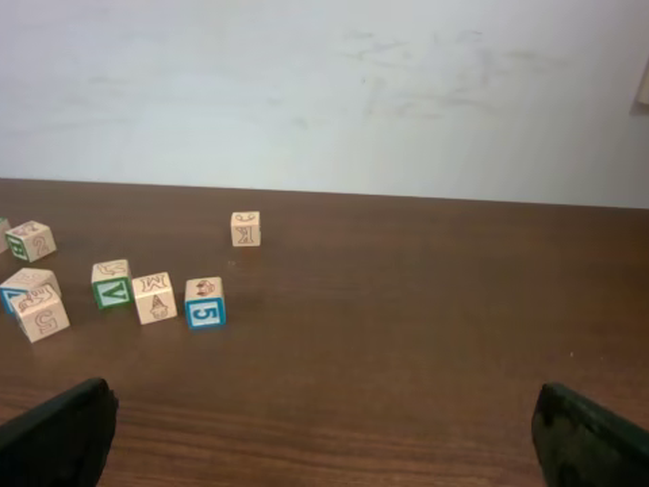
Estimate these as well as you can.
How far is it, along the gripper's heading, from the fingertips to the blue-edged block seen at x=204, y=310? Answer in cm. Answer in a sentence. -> Looking down the gripper's axis, the fingertips are behind the blue-edged block seen at x=204, y=310 by 23.4 cm.
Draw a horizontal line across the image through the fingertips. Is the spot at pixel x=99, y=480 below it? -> Yes.
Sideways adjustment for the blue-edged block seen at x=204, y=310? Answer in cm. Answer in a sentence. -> Measured sideways from the fingers, the position of the blue-edged block seen at x=204, y=310 is 9.9 cm to the left.
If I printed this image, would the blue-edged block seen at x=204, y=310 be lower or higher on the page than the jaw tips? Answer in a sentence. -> In the image, the blue-edged block seen at x=204, y=310 appears higher than the jaw tips.
